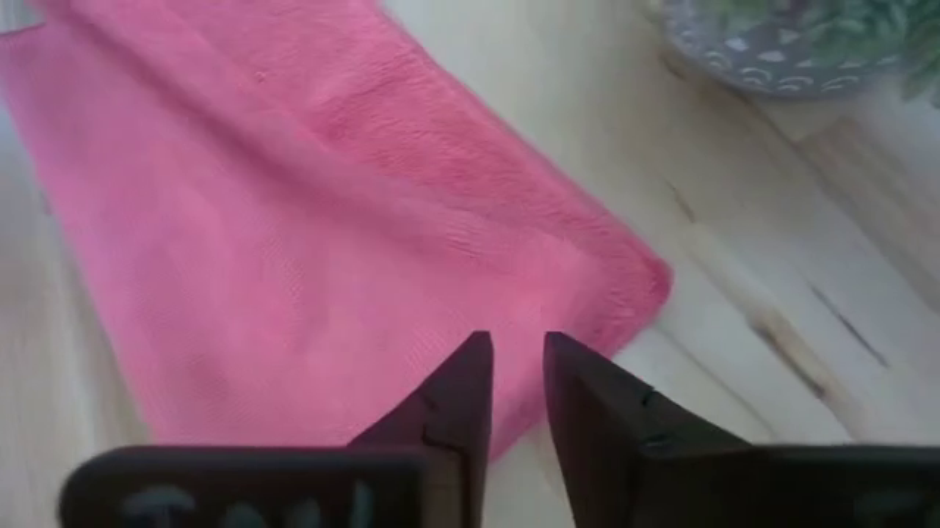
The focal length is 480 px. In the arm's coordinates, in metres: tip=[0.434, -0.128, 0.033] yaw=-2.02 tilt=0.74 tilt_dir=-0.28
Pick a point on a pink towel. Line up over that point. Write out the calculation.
Pink towel: pixel (317, 220)
Going straight down, the gripper lands at: (526, 375)
Gap right in the picture ≈ -0.077 m
Gap up in the picture ≈ 0.059 m
Picture right, in the arm's axes = (cos(yaw), sin(yaw)) = (cos(-2.02), sin(-2.02)) = (-0.434, -0.901)
Picture up, in the arm's axes = (-sin(yaw), cos(yaw)) = (0.901, -0.434)
Move = gap right · picture right + gap up · picture up = -0.077 · (-0.434, -0.901) + 0.059 · (0.901, -0.434) = (0.087, 0.044) m
Goal = tip + move = (0.434, -0.128) + (0.087, 0.044) = (0.521, -0.084) m
Distance to move = √(0.087² + 0.044²) = 0.097 m
Lined up before moving (within 0.02 m)? 0.097 ≥ 0.02, so no
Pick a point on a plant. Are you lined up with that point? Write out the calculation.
Plant: pixel (857, 30)
Going straight down, the gripper lands at: (526, 375)
Gap right in the picture ≈ 0.081 m
Gap up in the picture ≈ 0.069 m
Picture right, in the arm's axes = (cos(yaw), sin(yaw)) = (cos(-2.02), sin(-2.02)) = (-0.434, -0.901)
Picture up, in the arm's axes = (-sin(yaw), cos(yaw)) = (0.901, -0.434)
Move = gap right · picture right + gap up · picture up = 0.081 · (-0.434, -0.901) + 0.069 · (0.901, -0.434) = (0.027, -0.103) m
Goal = tip + move = (0.434, -0.128) + (0.027, -0.103) = (0.461, -0.231) m
Distance to move = √(0.027² + (-0.103)²) = 0.106 m
Lined up (within 0.02 m)? 0.106 ≥ 0.02, so no
